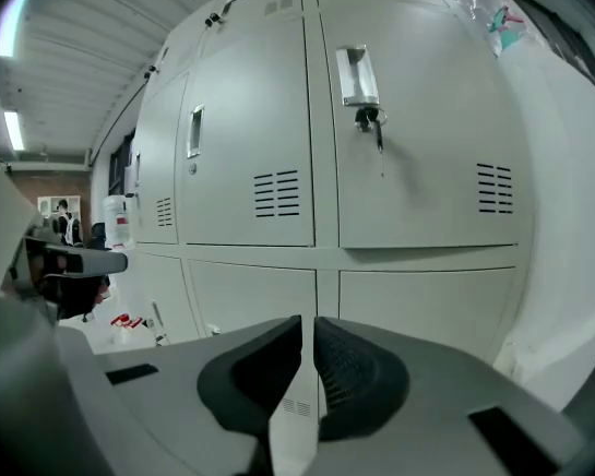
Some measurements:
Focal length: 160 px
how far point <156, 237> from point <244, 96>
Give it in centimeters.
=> 37.6 cm.
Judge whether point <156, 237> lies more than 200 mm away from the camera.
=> Yes.
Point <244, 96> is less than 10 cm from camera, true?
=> No.
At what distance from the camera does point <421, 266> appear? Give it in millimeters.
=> 170 mm.
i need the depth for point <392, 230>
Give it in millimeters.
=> 168 mm.
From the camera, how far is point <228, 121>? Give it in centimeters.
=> 23.3 cm.
